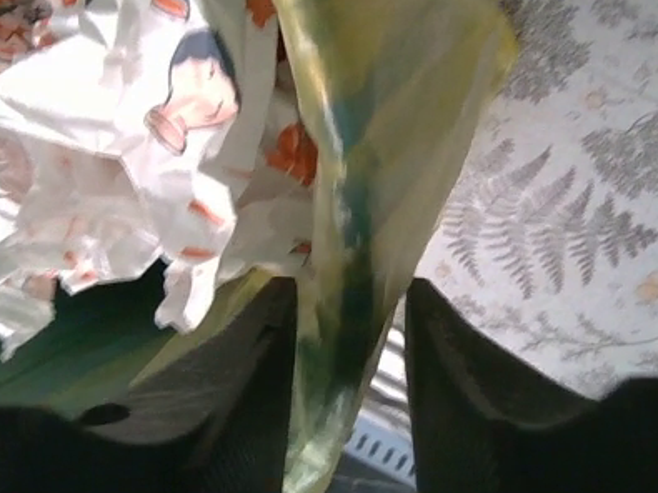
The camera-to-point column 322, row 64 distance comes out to 115mm.
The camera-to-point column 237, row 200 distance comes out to 170mm.
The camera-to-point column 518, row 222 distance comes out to 391mm.
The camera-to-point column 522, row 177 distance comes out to 377mm.
